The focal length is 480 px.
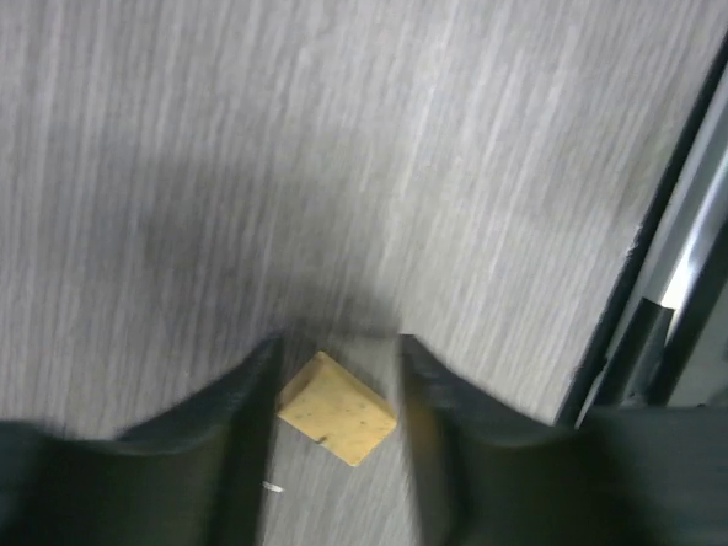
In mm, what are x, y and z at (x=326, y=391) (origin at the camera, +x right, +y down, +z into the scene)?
(-11, 34, 139)

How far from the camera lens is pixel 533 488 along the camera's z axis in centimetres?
5.0

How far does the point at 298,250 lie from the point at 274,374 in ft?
0.130

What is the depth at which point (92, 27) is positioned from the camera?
0.120 metres

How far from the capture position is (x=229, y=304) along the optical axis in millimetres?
146

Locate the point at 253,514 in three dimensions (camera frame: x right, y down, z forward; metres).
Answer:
(-0.022, 0.048, 0.094)

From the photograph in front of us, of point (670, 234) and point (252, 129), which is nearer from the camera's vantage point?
point (252, 129)

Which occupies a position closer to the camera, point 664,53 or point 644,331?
point 664,53

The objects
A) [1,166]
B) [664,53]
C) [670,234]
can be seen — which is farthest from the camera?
[670,234]

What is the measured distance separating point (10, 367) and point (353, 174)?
117 mm

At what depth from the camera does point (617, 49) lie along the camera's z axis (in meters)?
0.146

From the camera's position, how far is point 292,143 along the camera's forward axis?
0.449 feet

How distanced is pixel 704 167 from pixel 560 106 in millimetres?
62

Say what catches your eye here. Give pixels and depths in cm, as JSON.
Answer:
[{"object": "tan eraser", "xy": [337, 408], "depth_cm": 14.1}]

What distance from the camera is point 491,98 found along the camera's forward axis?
0.143 meters

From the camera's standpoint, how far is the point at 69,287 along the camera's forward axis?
13.6 centimetres

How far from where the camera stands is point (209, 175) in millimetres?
135

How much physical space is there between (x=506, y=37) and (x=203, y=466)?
0.136 metres
